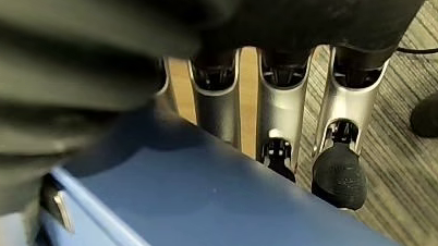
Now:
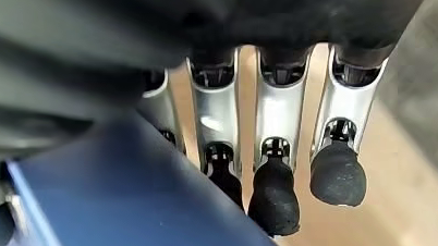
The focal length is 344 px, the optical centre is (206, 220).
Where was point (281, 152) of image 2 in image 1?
on the gripper
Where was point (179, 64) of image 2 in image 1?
on the gripper
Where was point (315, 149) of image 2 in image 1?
on the gripper
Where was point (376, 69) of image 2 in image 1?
on the gripper
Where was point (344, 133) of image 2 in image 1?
on the gripper
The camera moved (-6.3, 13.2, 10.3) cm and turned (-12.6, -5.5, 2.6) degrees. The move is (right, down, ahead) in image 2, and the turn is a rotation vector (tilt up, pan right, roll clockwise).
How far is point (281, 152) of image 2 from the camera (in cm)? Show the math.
Same point in image 1: it moves with the camera, so can't triangulate
Depth by eye ≈ 13.9 cm
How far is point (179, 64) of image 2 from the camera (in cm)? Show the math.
Same point in image 1: it moves with the camera, so can't triangulate
Depth by eye ≈ 7.1 cm
